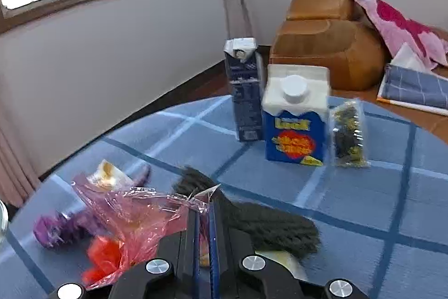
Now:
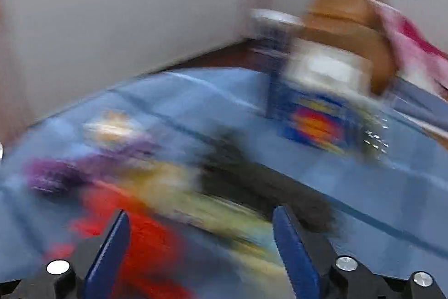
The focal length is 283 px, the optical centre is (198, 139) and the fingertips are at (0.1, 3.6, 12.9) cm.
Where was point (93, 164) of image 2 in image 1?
[91, 216]
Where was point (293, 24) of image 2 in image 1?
[251, 48]
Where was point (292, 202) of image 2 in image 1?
[265, 229]
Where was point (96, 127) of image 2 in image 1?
[91, 179]
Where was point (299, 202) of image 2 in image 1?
[272, 227]
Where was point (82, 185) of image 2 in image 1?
[85, 236]
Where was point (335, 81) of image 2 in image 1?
[299, 98]
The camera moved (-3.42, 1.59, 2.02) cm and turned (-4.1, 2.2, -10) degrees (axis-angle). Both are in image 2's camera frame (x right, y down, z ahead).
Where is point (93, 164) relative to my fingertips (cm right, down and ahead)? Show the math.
In image 1: (91, 216)
Lens distortion: too large to triangulate
Estimated depth ≈ 23.3 cm
Right of the camera ≈ -9.1 cm
Down from the camera ≈ 2.1 cm
From the fingertips = (right, down, depth) − fingertips = (-9.1, 2.1, 23.3) − (0.1, 3.6, 12.9) = (-9.2, -1.5, 10.4) cm
Between the fingers? no
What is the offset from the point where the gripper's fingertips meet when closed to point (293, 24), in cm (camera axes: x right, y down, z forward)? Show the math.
In image 1: (251, 48)
Lens distortion: too large to triangulate
Estimated depth ≈ 29.9 cm
Right of the camera ≈ 11.2 cm
Down from the camera ≈ -13.5 cm
From the fingertips = (right, down, depth) − fingertips = (11.2, -13.5, 29.9) − (0.1, 3.6, 12.9) = (11.1, -17.1, 17.0) cm
Between the fingers? no
